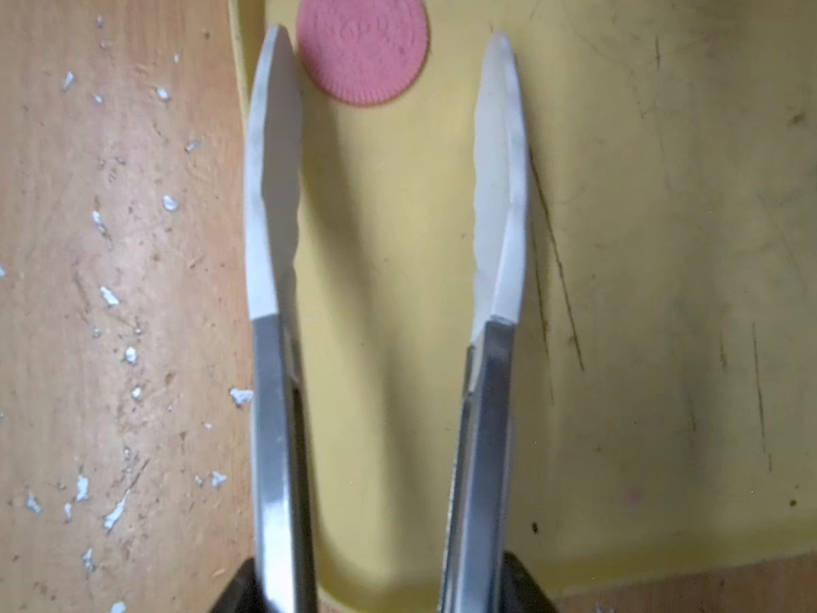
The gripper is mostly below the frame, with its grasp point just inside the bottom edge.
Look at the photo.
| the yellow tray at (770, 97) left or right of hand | right |
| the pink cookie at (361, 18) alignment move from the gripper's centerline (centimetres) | 0.4 left, 10.3 up |
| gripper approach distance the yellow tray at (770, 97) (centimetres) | 12.1 |
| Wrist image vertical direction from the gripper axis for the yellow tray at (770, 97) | up |
